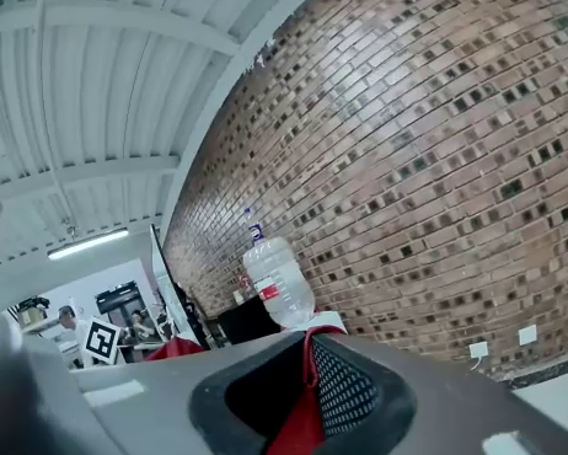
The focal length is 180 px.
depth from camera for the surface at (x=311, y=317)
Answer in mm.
~842 mm

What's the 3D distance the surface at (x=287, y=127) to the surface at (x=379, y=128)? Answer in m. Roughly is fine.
~0.50 m

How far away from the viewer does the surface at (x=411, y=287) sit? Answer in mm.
~695 mm

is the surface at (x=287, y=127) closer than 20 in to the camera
no

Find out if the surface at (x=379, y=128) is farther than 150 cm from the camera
no

